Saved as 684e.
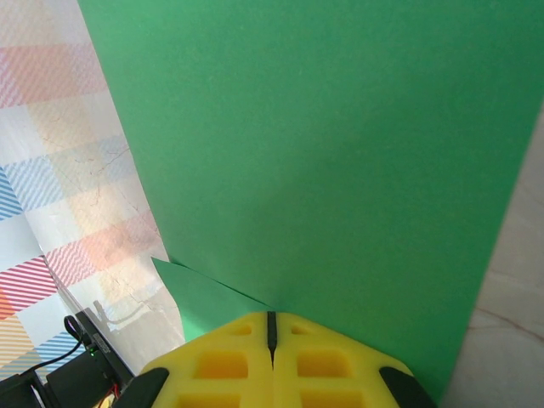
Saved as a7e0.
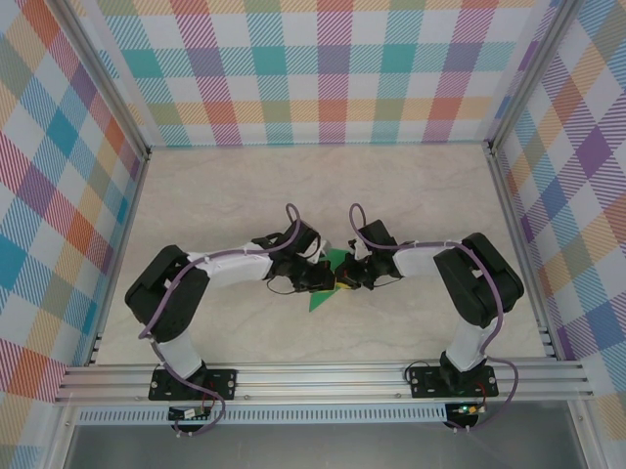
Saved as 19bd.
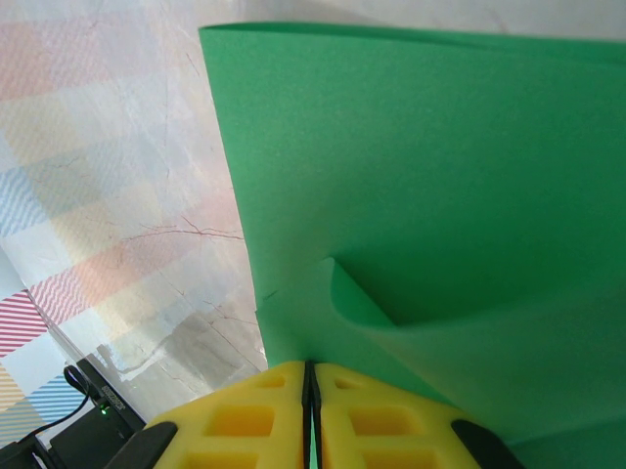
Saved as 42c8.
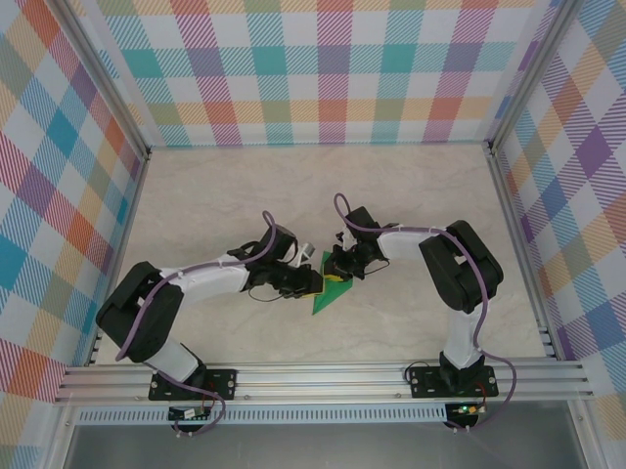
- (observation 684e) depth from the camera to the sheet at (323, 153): 6.1 cm
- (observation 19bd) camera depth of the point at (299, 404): 6.8 cm
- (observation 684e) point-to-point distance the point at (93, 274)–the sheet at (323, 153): 28.5 cm
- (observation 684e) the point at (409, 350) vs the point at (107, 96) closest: the point at (409, 350)
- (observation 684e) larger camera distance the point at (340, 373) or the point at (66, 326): the point at (66, 326)
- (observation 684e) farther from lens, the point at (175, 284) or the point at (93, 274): the point at (93, 274)
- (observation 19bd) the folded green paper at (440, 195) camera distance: 5.0 cm
